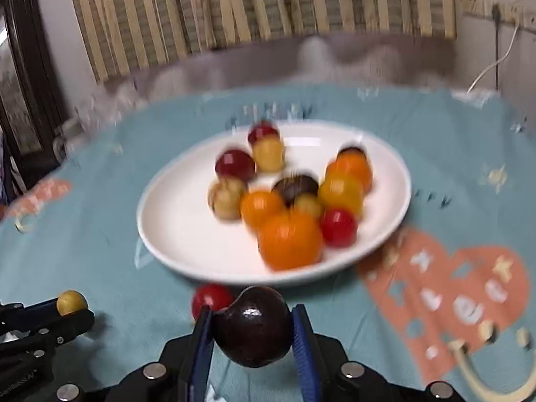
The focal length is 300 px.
Of the white oval plate and the dark purple round plum, which sits deeper in the scene?
a) the white oval plate
b) the dark purple round plum

a) the white oval plate

How wide is the dark purple round plum, for grasping purposes?
a) 7.9 cm
b) 5.0 cm
c) 3.1 cm

c) 3.1 cm

Camera distance of the bench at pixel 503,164?
a) 25.7 cm
b) 12.7 cm
c) 18.1 cm

a) 25.7 cm

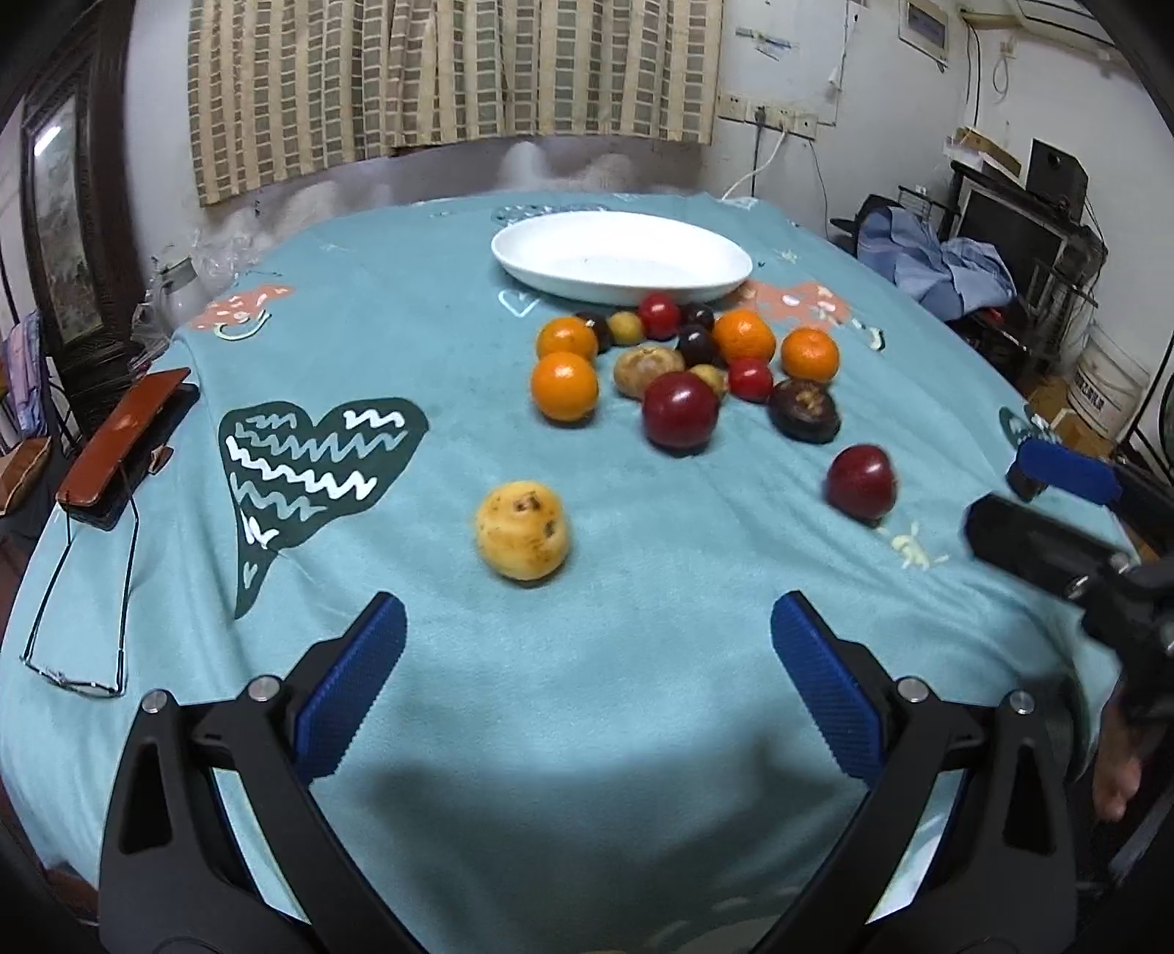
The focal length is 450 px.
Of the yellow spotted fruit and the lone red plum, which sits deeper in the scene?
a) the yellow spotted fruit
b) the lone red plum

b) the lone red plum

How wide is the yellow spotted fruit, for grasping purposes?
a) 6.8 cm
b) 3.7 cm

b) 3.7 cm

Camera distance of the white oval plate?
a) 13.2 cm
b) 44.9 cm
c) 7.2 cm
d) 24.4 cm

b) 44.9 cm

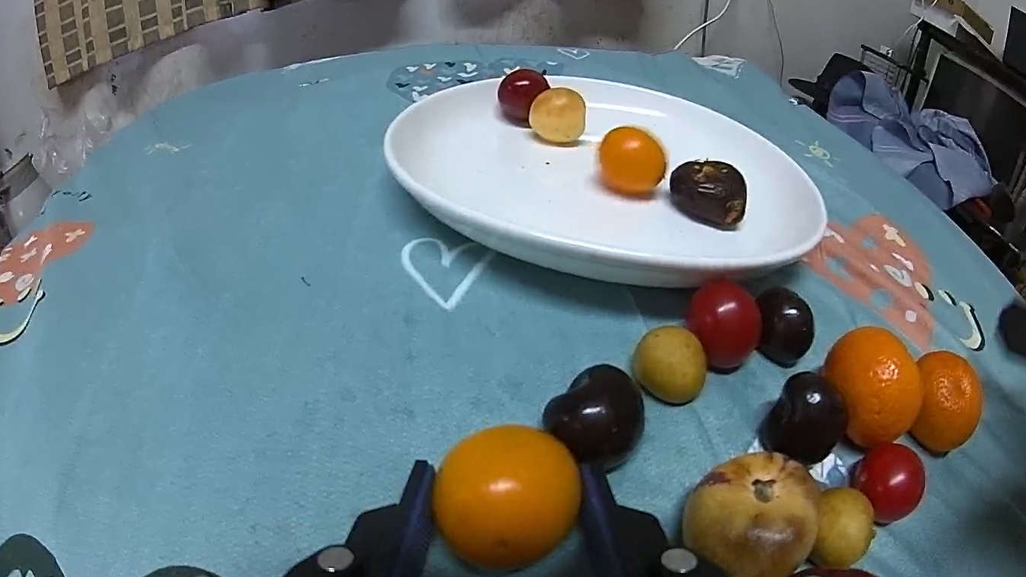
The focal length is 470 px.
Of the dark wrinkled fruit at pixel 708,192 and the white plate, which sits deeper in the scene?
a) the dark wrinkled fruit
b) the white plate

b) the white plate

How wide is the smooth orange fruit at pixel 507,496, for grasping purposes?
a) 0.7 cm
b) 1.6 cm
c) 3.5 cm

c) 3.5 cm

Camera distance of the teal tablecloth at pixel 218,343?
a) 16.6 cm
b) 10.1 cm

a) 16.6 cm

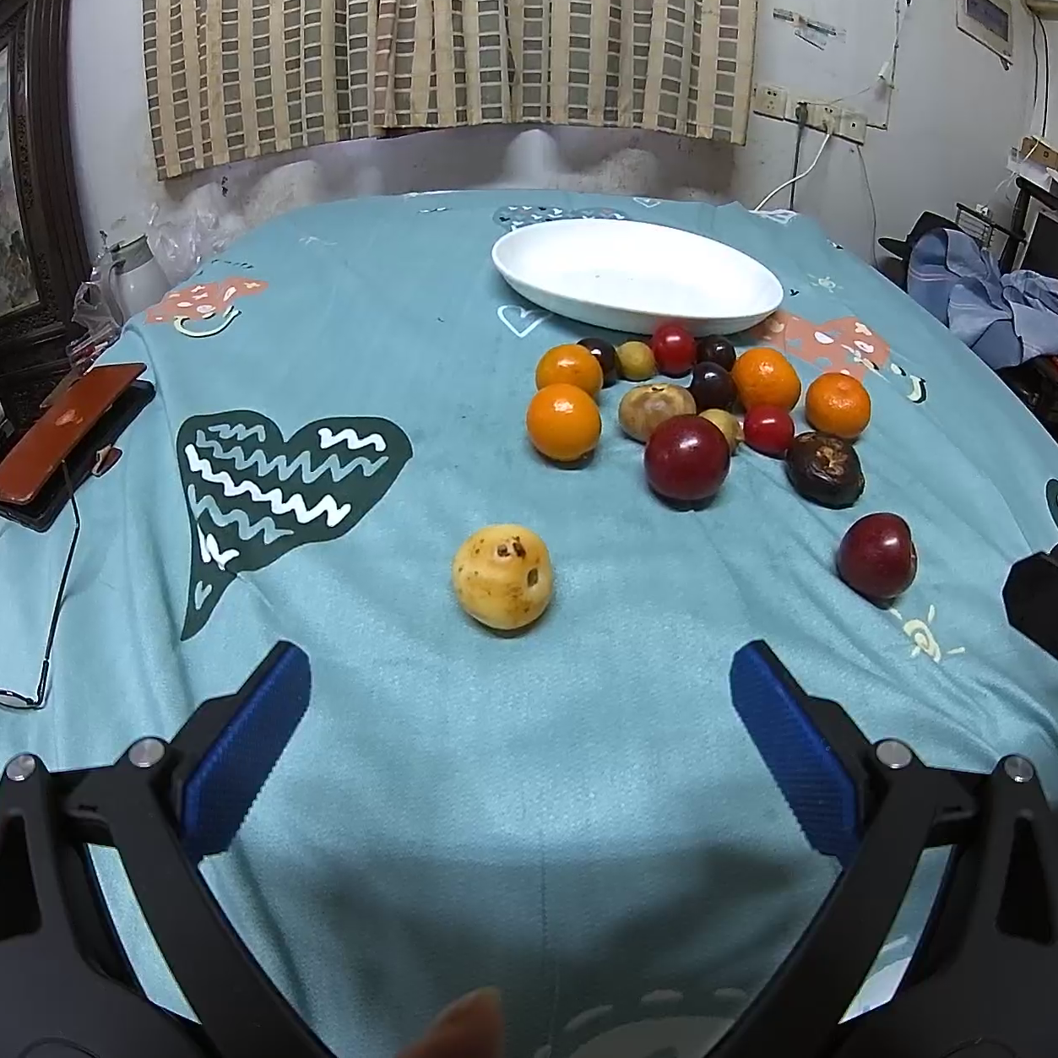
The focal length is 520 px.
Of the yellow spotted fruit and the white oval plate, which sits deeper in the scene?
a) the white oval plate
b) the yellow spotted fruit

a) the white oval plate

Camera distance of the lone red plum?
a) 9.3 cm
b) 71.4 cm
c) 36.2 cm
d) 18.4 cm

d) 18.4 cm

